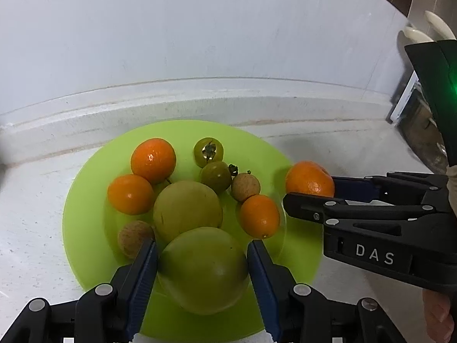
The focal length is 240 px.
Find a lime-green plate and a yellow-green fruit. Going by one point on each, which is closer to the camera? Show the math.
Lime-green plate: pixel (82, 216), depth ~ 17.1 cm
Yellow-green fruit: pixel (188, 214), depth ~ 14.9 cm
Comparison: 14.9 < 17.1
Closer to the camera: yellow-green fruit
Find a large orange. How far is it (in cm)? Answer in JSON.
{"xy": [309, 180], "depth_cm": 16.4}
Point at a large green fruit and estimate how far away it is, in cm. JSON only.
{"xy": [205, 270], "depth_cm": 10.0}
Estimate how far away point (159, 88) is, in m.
0.242
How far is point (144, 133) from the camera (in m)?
0.241
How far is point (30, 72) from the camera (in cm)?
17.0
